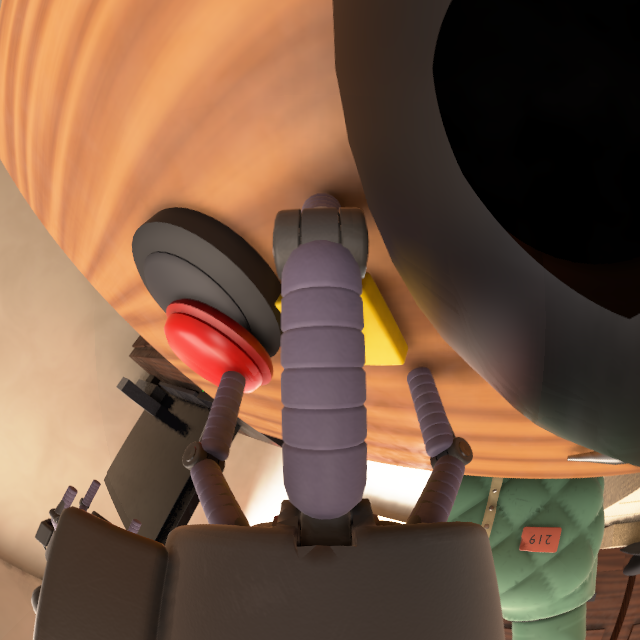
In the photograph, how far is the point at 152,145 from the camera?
3.98 inches

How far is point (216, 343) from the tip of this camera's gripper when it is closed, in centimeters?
5.5

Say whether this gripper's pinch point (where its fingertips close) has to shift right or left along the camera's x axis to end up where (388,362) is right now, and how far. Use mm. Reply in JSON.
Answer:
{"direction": "right", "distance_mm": 31}

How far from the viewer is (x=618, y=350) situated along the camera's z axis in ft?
0.036

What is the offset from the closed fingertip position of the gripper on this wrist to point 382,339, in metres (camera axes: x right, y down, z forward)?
(0.025, 0.002, -0.009)

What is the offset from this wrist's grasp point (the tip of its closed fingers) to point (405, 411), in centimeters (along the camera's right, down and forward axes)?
(6.0, 6.0, 6.4)

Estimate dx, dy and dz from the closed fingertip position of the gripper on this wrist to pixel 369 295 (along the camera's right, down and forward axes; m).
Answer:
(0.017, -0.016, -0.022)

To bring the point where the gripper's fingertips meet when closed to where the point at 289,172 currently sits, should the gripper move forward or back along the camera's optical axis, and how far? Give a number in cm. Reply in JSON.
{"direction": "back", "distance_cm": 4.0}

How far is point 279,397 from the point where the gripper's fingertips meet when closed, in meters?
0.172

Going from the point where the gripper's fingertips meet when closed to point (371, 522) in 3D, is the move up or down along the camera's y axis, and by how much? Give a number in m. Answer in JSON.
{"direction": "down", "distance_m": 0.026}

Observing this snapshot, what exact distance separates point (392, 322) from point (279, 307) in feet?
0.176

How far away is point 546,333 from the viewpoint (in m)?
0.017

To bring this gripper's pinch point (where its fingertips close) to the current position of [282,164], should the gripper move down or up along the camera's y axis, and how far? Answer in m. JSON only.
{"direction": "up", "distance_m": 0.062}

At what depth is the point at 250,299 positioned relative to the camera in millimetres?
133

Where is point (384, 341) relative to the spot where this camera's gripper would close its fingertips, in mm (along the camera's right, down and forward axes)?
(26, 3, -8)

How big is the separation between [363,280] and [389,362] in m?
0.047

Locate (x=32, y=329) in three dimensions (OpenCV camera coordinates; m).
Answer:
(-1.838, 0.061, 1.177)

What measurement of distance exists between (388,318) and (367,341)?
0.015m

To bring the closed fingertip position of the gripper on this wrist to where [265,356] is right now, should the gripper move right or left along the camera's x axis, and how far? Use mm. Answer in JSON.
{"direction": "left", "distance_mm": 32}

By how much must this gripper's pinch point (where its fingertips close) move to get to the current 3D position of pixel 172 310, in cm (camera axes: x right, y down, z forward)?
(-8.8, -1.2, 1.9)
